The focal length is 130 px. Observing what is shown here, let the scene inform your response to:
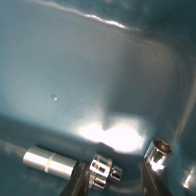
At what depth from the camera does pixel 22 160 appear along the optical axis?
148 millimetres

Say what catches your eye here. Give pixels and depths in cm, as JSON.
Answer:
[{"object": "box floor", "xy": [56, 64], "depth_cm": 11.2}, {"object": "small socket", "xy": [103, 170], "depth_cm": 11.5}, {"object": "long socket", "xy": [49, 165], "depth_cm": 12.9}]

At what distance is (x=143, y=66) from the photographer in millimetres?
94

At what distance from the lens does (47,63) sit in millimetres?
114

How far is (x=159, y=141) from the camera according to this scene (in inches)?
4.09

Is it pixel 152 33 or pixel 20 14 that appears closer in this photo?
pixel 152 33

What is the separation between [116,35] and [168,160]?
98 millimetres

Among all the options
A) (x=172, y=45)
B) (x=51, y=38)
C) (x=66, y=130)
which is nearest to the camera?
(x=172, y=45)

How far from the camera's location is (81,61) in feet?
0.348

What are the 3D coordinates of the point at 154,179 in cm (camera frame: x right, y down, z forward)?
(3.3, 4.4, 7.2)

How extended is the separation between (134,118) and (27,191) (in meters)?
0.110

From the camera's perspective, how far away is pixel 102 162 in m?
0.115

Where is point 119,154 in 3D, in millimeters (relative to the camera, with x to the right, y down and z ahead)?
(21, 50, 121)

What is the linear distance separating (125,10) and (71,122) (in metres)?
0.095

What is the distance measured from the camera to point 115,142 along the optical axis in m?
0.118

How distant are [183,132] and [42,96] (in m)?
0.123

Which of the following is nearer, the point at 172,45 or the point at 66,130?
the point at 172,45

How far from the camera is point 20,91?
0.422 feet
